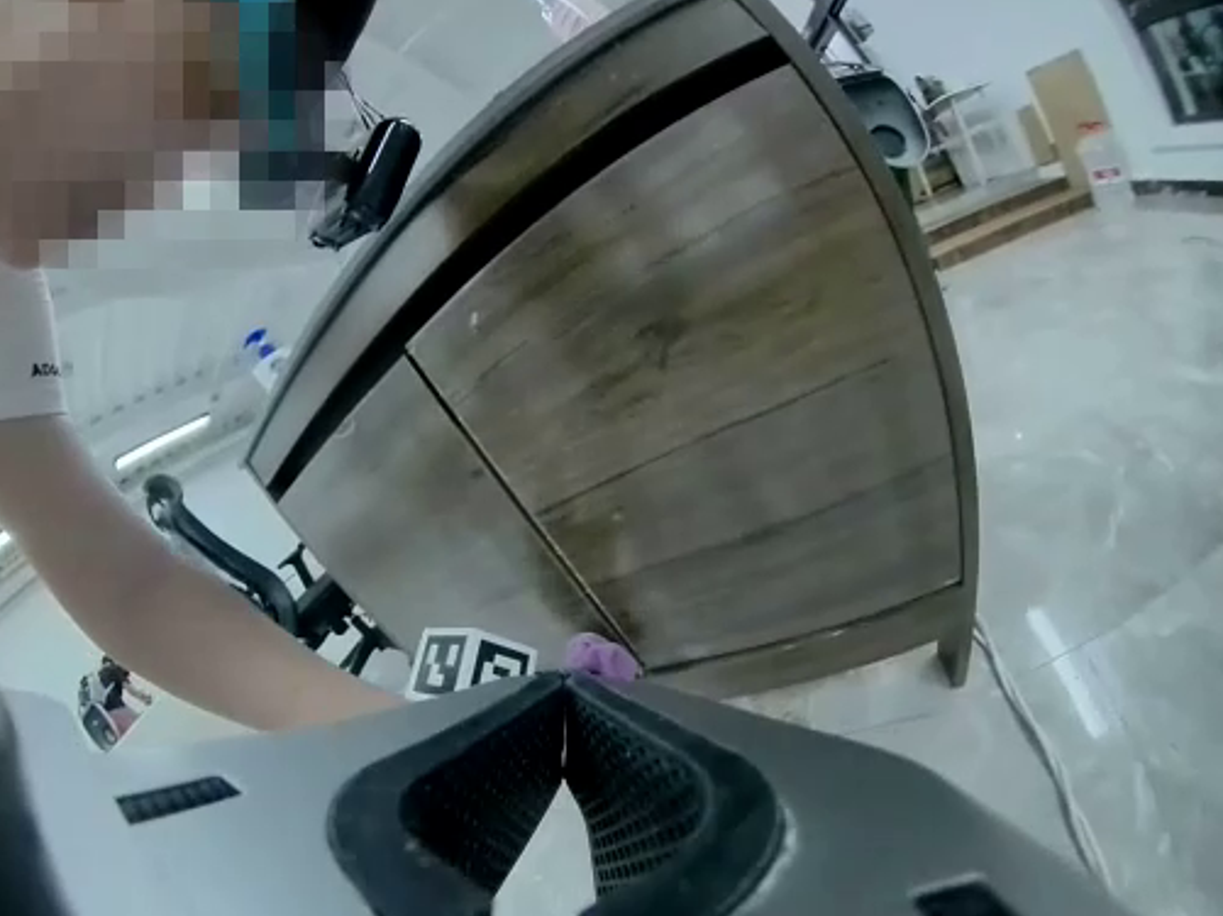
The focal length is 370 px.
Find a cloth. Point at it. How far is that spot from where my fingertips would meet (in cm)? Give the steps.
Where the fingertips would meet: at (540, 667), depth ≈ 10.7 cm
Cloth: at (599, 658), depth ≈ 37.3 cm
Ahead = object depth - fingertip depth = 37.3 - 10.7 = 26.6 cm
Right of the fingertips ≈ 4.5 cm
Down from the fingertips ≈ 12.1 cm
Total distance = √(ahead² + right² + down²) = √(26.6² + 4.5² + 12.1²) = 29.6 cm
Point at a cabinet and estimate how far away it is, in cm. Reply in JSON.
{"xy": [733, 384], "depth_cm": 24.1}
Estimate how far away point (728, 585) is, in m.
0.32
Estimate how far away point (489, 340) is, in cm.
27.7
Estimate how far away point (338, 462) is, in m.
0.39
